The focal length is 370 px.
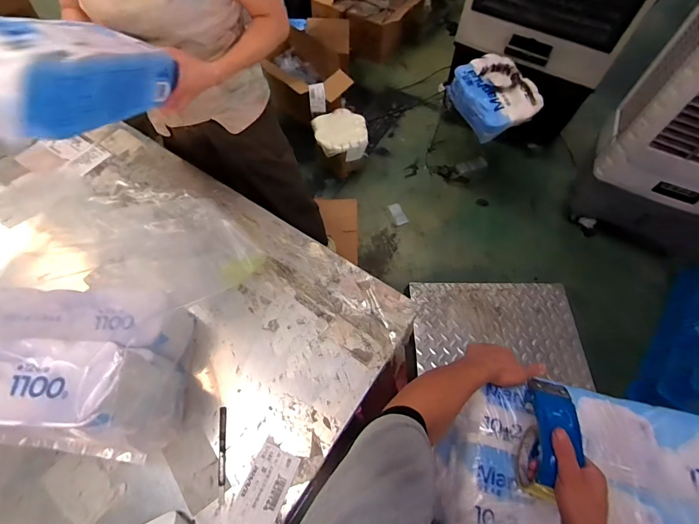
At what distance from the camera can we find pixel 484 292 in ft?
3.955

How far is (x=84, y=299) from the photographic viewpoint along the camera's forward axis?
0.672 meters

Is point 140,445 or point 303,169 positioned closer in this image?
point 140,445

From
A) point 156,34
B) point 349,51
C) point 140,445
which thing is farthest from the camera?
point 349,51

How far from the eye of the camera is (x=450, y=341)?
1.113 metres

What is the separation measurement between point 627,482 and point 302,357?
1.898 feet

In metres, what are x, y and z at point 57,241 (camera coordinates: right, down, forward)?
(-0.682, -0.049, 0.853)

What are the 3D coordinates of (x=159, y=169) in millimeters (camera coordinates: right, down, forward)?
(-521, -254, 1005)

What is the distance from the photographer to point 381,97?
238.6cm

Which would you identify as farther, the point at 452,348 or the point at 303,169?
the point at 303,169

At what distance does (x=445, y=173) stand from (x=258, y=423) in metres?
1.746

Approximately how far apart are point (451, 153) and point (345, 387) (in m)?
1.835

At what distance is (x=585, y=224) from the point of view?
2.034 m

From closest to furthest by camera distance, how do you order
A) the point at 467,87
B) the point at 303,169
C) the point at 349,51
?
the point at 467,87
the point at 303,169
the point at 349,51

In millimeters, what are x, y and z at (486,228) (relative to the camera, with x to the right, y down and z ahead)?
(748, -182, 2002)

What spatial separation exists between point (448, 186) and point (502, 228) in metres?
0.375

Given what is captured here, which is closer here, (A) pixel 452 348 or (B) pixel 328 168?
(A) pixel 452 348

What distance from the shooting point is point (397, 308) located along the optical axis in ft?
2.670

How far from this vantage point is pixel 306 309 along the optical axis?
0.806 meters

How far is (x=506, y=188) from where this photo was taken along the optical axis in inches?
83.07

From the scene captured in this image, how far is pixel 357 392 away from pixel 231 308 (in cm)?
32.4

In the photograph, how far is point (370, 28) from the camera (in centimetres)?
228.8

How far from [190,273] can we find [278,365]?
29.5 centimetres
